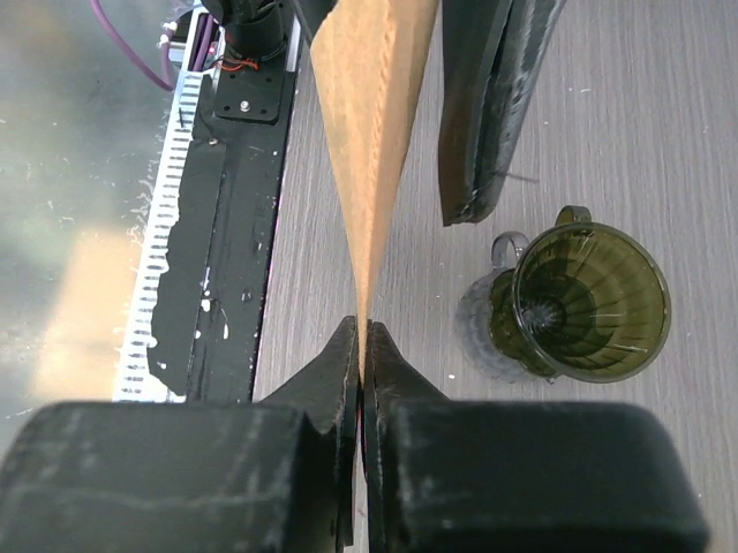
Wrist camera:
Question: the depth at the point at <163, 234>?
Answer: 459 millimeters

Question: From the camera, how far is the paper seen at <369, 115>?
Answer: 90 millimeters

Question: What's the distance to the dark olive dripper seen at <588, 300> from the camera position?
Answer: 341 millimeters

